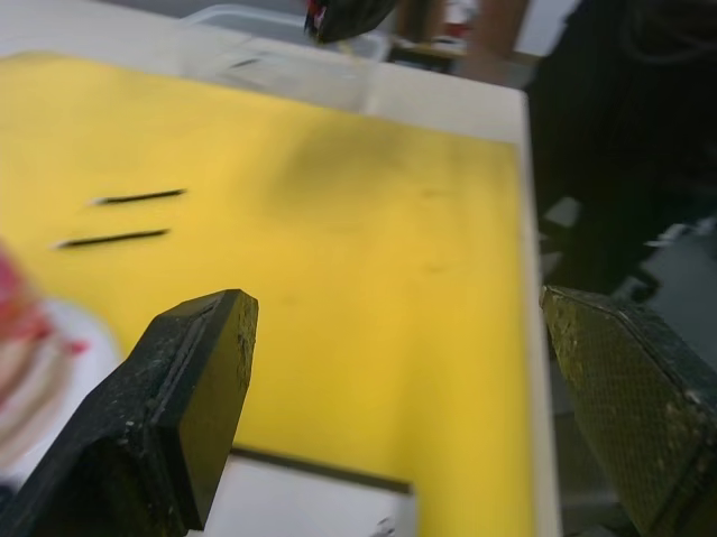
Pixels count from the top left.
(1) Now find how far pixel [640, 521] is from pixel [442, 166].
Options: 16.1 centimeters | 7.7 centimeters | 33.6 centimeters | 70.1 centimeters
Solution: 33.6 centimeters
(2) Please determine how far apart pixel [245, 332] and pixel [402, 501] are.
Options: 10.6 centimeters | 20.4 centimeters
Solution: 10.6 centimeters
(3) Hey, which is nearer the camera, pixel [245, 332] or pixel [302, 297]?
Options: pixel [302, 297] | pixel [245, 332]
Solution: pixel [245, 332]
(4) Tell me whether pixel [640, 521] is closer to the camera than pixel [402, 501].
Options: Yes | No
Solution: Yes
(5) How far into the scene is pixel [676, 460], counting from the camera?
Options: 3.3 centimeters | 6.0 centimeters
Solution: 6.0 centimeters
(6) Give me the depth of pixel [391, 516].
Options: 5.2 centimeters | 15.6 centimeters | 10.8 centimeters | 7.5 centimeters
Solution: 15.6 centimeters
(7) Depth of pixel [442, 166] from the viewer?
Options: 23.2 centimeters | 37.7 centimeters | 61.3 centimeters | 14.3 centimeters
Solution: 37.7 centimeters
